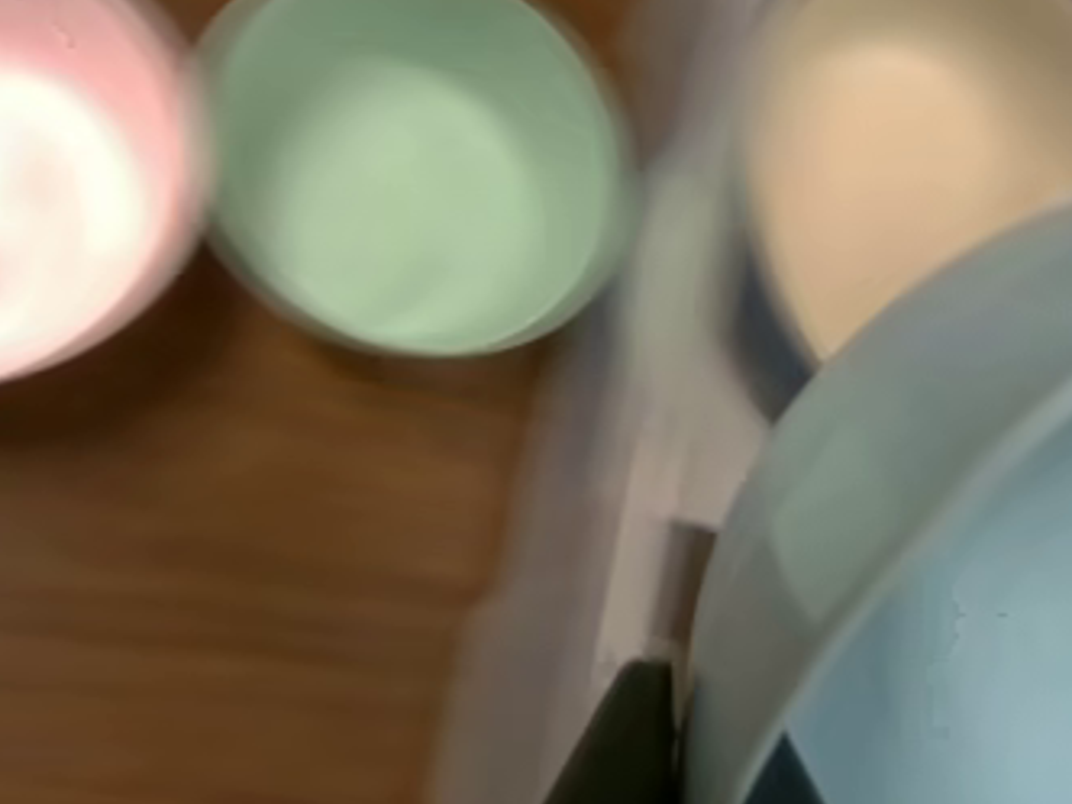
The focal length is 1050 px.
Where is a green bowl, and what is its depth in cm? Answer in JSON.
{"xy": [418, 127], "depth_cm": 34.3}
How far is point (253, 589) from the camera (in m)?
0.290
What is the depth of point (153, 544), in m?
0.280
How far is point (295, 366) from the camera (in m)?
0.308
